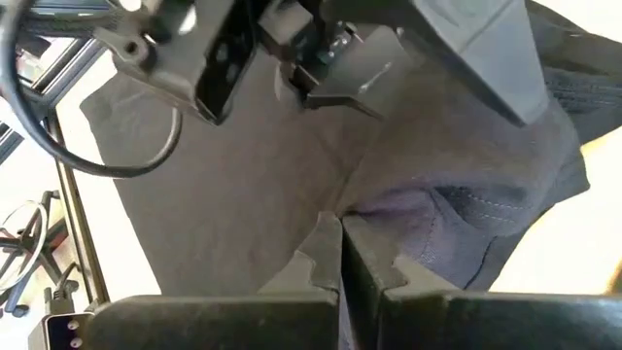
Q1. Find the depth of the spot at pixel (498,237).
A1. 7.3 in.

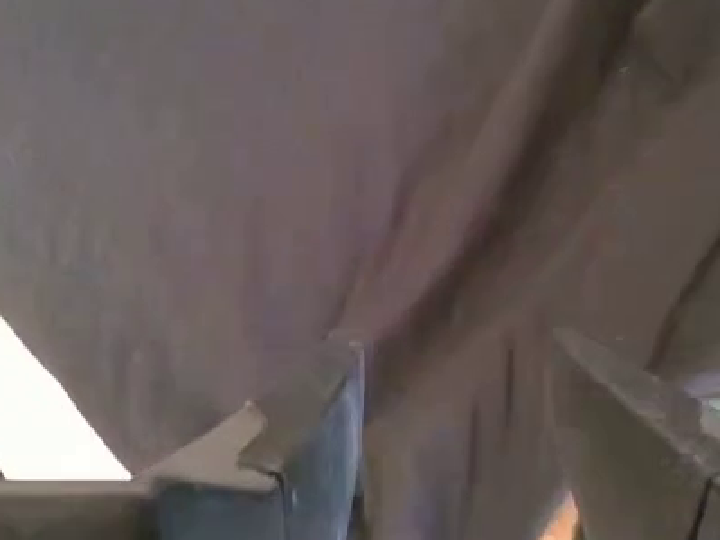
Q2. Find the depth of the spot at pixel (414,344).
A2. 8.3 in.

